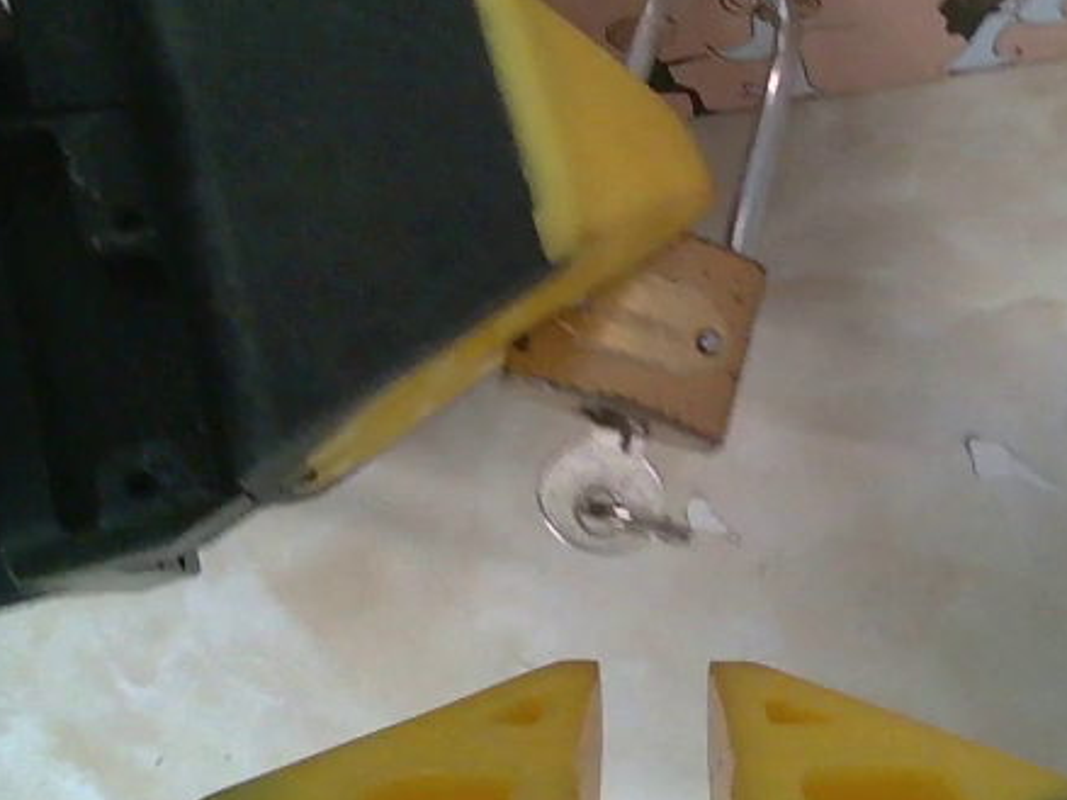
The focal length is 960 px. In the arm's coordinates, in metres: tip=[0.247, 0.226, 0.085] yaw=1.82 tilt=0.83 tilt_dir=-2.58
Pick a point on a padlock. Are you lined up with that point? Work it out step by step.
Padlock: at (645, 356)
Going straight down, the gripper lands at: (794, 695)
Offset right in the picture ~ -0.005 m
Offset up in the picture ~ 0.041 m
Picture right, in the arm's axes = (cos(yaw), sin(yaw)) = (cos(1.82), sin(1.82)) = (-0.247, 0.969)
Picture up, in the arm's axes = (-sin(yaw), cos(yaw)) = (-0.969, -0.247)
Move = offset right * picture right + offset up * picture up = -0.005 * (-0.247, 0.969) + 0.041 * (-0.969, -0.247) = (-0.038, -0.015) m
Target = tip + move = (0.247, 0.226) + (-0.038, -0.015) = (0.209, 0.211) m
Length of the move = sqrt((-0.038)**2 + (-0.015)**2) = 0.041 m
Lined up (within 0.02 m)? 0.041 >= 0.02, so no
